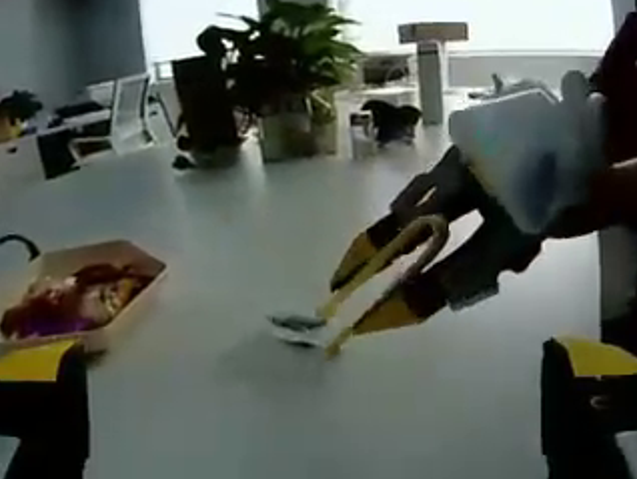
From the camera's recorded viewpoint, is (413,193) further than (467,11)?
No

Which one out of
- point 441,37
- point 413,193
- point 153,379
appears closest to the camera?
point 413,193

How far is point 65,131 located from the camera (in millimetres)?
2422

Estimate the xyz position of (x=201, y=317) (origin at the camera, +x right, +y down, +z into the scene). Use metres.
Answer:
(-0.104, 0.073, 0.367)

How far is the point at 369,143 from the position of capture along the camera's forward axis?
813 millimetres

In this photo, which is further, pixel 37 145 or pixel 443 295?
pixel 37 145

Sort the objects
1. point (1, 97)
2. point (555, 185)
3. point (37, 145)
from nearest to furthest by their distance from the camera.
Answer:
1. point (555, 185)
2. point (37, 145)
3. point (1, 97)

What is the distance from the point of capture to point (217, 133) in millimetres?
1042

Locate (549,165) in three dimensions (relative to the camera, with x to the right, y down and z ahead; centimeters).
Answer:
(10.2, -2.9, 16.4)

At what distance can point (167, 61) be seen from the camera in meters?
3.523

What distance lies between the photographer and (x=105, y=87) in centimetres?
295.1

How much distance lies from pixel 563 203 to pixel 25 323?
0.421 m

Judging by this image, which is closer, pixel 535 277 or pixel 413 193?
pixel 413 193

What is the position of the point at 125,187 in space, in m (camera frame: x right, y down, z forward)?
(-0.398, -0.095, 0.800)

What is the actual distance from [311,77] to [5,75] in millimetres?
4430

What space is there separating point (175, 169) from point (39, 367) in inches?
33.97

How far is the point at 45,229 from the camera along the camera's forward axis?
60.9 cm

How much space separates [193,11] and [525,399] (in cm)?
371.4

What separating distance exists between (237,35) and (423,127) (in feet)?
1.695

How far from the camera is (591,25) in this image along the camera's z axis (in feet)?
5.136

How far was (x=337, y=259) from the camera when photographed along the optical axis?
44.5 cm

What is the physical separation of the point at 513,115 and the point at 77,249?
1.534ft

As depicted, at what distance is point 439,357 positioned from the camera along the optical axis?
0.286 meters
